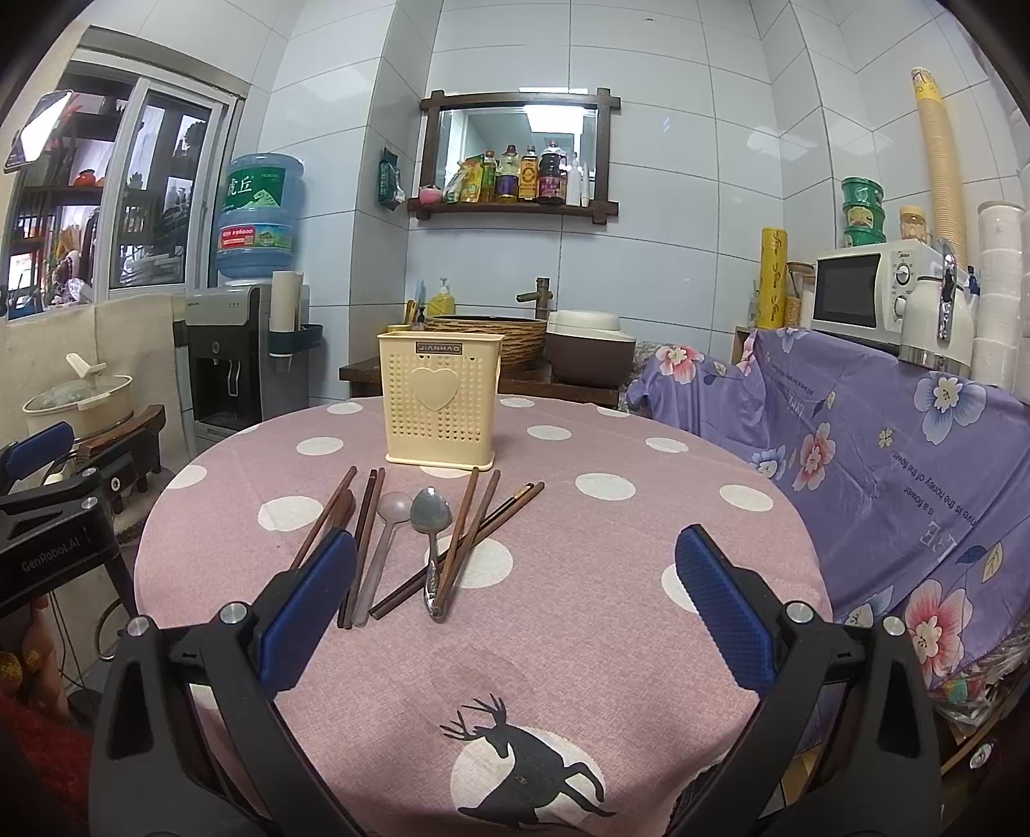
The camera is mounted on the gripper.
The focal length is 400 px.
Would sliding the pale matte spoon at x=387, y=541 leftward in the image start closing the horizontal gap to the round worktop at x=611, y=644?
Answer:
no
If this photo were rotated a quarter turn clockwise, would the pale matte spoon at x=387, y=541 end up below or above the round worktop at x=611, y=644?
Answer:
above
